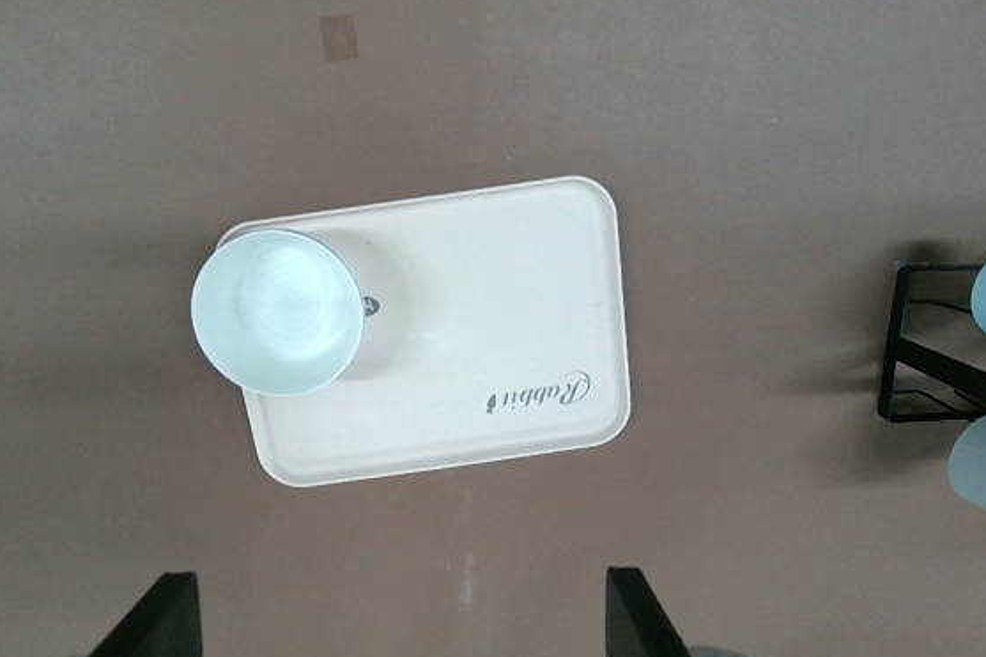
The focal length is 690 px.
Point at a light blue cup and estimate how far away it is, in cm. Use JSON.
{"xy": [277, 298], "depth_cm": 51.6}
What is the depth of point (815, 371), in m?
0.57
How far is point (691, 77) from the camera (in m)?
0.50
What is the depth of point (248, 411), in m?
0.55
